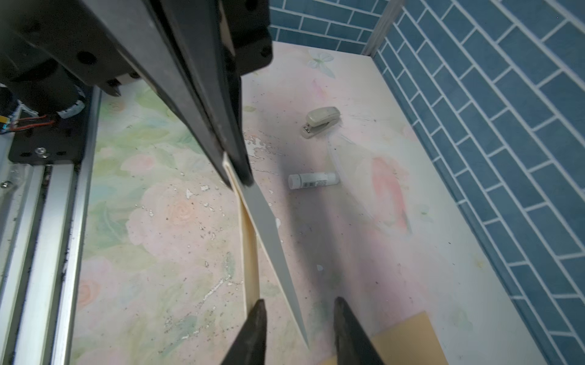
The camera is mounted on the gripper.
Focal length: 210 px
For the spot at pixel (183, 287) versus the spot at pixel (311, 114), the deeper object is the spot at pixel (311, 114).
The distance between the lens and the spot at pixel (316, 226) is 0.367 meters.
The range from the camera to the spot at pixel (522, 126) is 0.416 meters.
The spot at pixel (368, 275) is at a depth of 0.357 meters.
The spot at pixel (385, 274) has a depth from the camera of 0.369 meters.
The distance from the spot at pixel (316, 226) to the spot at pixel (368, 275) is 0.119 meters.
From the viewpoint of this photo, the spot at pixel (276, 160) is 0.402 meters away.
